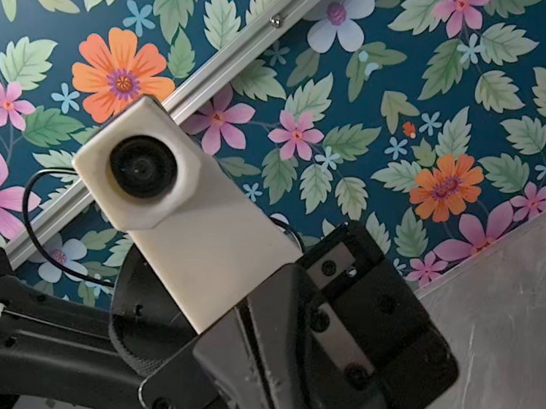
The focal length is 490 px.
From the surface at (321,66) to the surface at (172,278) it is 19.1 inches.
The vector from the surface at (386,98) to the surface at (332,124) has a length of 3.0 inches.
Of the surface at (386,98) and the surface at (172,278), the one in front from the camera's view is the surface at (172,278).
